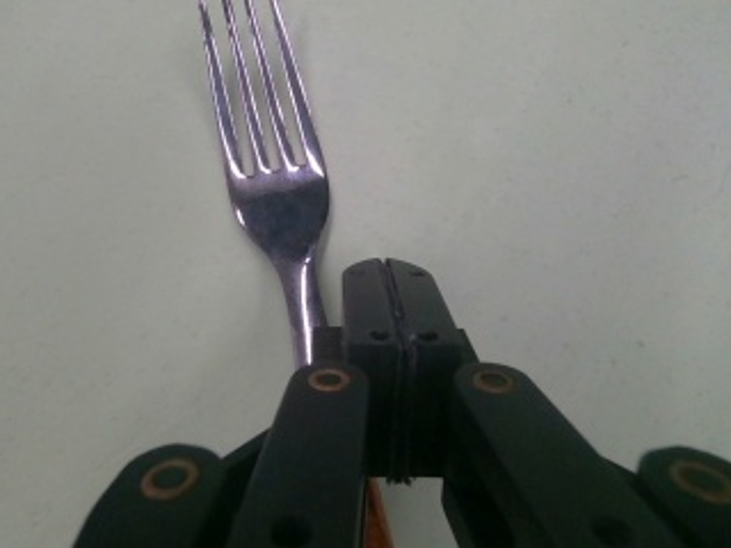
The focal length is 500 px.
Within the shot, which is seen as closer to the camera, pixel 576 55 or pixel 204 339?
pixel 204 339

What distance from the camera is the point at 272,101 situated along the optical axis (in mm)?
127

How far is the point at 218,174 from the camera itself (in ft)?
0.402

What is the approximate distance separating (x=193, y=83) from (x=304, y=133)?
0.033 meters

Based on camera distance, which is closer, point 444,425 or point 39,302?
point 444,425

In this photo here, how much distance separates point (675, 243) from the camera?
0.129m

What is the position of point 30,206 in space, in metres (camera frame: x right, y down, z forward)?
(-0.083, -0.017, 0.116)

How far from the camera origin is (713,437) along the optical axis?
119 mm

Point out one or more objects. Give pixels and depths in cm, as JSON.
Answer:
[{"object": "fork", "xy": [275, 206], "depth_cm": 12.1}]

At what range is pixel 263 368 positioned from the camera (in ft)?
0.371

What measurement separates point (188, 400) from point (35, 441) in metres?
0.035

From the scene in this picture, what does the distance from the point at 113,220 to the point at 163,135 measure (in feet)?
0.083

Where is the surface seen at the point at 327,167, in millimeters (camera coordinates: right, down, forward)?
(-10, -27, 125)

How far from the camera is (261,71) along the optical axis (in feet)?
0.424

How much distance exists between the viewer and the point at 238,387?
0.112 metres

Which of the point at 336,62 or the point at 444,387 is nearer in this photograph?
the point at 444,387

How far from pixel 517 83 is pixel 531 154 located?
0.021 metres

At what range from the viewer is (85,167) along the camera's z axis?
0.120 meters
